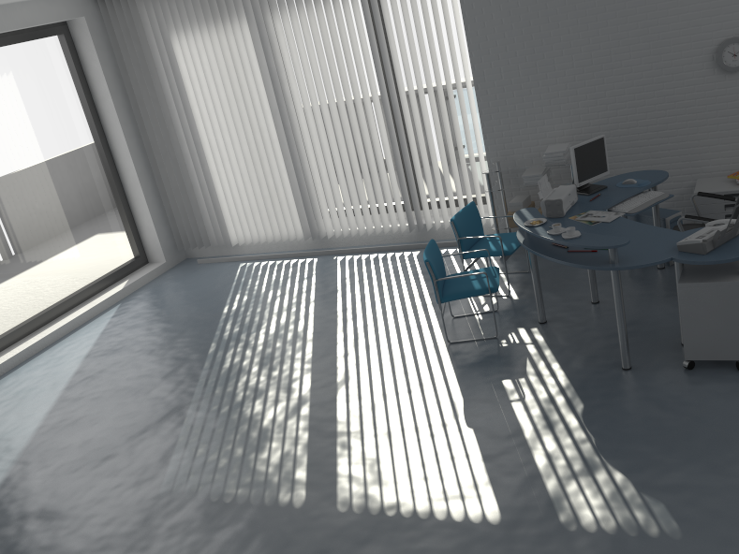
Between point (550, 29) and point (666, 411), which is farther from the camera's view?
point (550, 29)

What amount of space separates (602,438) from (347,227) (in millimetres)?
5029

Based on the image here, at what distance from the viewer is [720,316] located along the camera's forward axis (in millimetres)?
5018

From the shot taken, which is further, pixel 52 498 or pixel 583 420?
pixel 52 498

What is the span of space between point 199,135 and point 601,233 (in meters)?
5.26

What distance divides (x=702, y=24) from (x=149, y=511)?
5.71 meters

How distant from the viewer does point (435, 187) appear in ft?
29.9

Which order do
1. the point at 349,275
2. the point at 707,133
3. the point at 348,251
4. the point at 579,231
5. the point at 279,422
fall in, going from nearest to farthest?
1. the point at 579,231
2. the point at 279,422
3. the point at 707,133
4. the point at 349,275
5. the point at 348,251

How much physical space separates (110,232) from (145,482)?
497 centimetres

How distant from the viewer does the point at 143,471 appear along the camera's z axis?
5604 millimetres

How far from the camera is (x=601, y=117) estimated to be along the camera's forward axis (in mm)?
7513

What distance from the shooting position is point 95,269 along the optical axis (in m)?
9.55

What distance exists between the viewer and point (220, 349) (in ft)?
24.1

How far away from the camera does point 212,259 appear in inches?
394

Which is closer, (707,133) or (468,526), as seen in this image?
(468,526)

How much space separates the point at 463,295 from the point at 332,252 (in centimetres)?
322

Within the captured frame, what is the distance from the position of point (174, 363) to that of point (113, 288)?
2.62 m

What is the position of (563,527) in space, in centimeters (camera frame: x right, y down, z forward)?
(97, 126, 409)

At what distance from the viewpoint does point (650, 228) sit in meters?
5.61

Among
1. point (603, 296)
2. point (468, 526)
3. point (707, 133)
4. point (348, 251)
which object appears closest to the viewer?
point (468, 526)

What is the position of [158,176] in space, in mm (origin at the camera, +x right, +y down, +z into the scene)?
(-2496, -1190, 9991)

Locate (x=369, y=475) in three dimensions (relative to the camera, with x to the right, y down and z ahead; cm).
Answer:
(0, 119, 493)

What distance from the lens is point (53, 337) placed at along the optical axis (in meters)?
8.55
